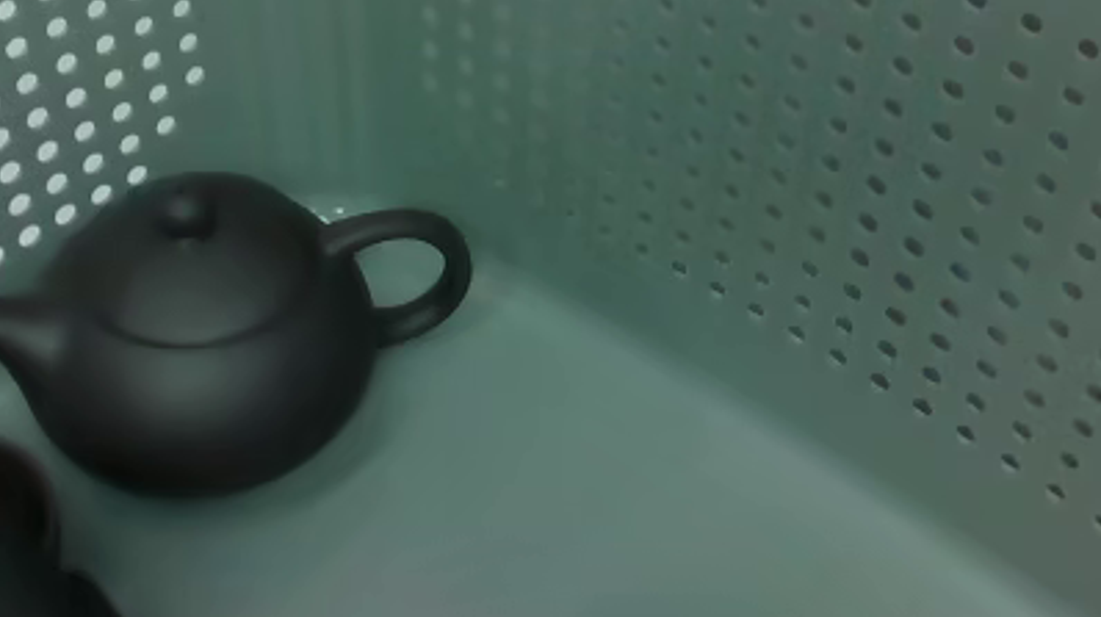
Query: Any idea how wide the black teapot at pixel <197, 341> is? Give it in inches.
Result: 3.5 inches
